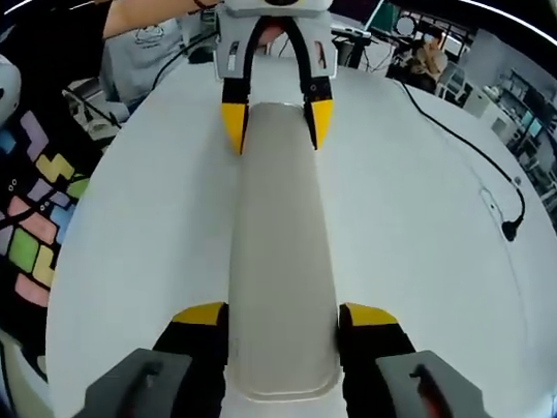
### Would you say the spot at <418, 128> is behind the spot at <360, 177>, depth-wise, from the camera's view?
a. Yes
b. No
a. Yes

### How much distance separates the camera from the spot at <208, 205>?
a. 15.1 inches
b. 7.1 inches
b. 7.1 inches

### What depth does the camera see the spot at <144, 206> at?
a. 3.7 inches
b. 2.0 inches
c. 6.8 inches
c. 6.8 inches

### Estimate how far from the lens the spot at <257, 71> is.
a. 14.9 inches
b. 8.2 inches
a. 14.9 inches

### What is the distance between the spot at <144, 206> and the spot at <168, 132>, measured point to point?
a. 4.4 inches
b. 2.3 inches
a. 4.4 inches

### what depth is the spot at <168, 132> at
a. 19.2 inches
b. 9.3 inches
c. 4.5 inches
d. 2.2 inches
b. 9.3 inches

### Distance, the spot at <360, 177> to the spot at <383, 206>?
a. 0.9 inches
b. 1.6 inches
b. 1.6 inches

